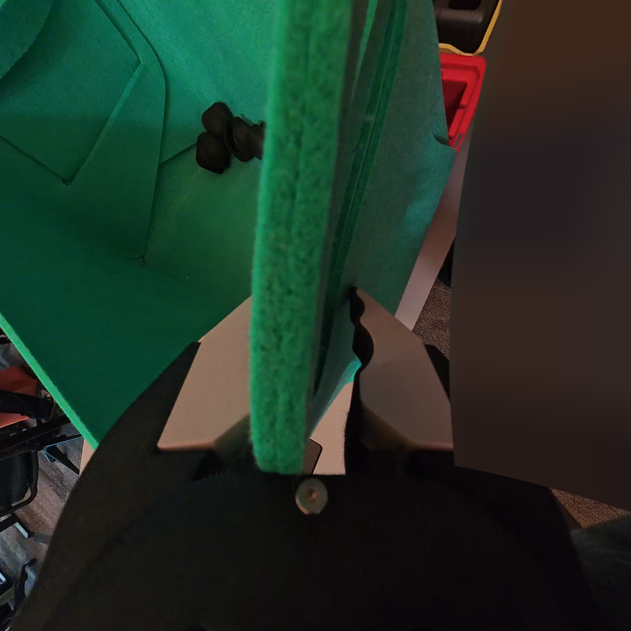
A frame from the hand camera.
### How far is the green felt bag @ (102, 239) from where the picture was taken, in cm?
35.5

### What's the z-distance of the pale tabletop @ (423, 273) from the camera, in cm?
41.5

### what is distance of pixel (36, 212) to the camera
[cm]
26.9

### Which one is more distant from the lens: pixel (363, 417) or pixel (266, 630)?
pixel (363, 417)

### I need to know: is pixel (424, 412) nearer the camera than pixel (213, 7) is? Answer yes or no.
Yes.

